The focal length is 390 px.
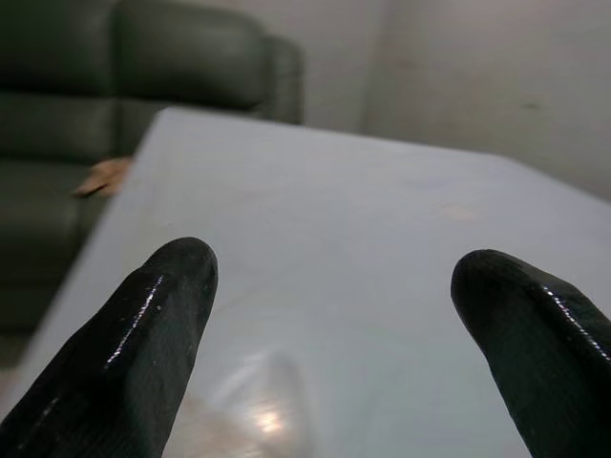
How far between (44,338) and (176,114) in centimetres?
65.7

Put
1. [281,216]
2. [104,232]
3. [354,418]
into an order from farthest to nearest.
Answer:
1. [281,216]
2. [104,232]
3. [354,418]

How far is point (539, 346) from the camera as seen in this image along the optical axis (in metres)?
0.07

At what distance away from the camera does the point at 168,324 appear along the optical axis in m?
0.07

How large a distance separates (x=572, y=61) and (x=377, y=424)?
0.99 m

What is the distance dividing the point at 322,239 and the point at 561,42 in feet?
2.91

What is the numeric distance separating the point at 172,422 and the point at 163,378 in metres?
0.01

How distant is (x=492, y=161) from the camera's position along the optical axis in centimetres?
83.1

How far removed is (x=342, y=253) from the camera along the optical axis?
13.72 inches

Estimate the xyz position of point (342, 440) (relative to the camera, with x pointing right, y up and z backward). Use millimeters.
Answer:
(15, -103, -184)

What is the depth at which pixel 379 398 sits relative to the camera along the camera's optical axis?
20.9 centimetres

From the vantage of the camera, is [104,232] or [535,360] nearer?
[535,360]

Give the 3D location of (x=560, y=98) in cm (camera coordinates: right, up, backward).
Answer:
(57.7, 29.1, -89.0)

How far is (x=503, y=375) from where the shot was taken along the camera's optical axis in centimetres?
8.1

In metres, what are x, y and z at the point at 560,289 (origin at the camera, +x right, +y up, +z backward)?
(0.047, -0.012, -0.072)

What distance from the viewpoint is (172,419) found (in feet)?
0.24

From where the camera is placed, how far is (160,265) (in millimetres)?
80

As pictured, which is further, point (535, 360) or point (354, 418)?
point (354, 418)

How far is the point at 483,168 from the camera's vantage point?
771 mm

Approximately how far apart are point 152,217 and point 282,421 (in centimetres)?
23.3

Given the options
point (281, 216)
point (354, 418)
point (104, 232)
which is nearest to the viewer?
point (354, 418)

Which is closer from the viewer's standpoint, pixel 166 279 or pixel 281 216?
pixel 166 279

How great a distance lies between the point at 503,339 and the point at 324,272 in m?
0.24
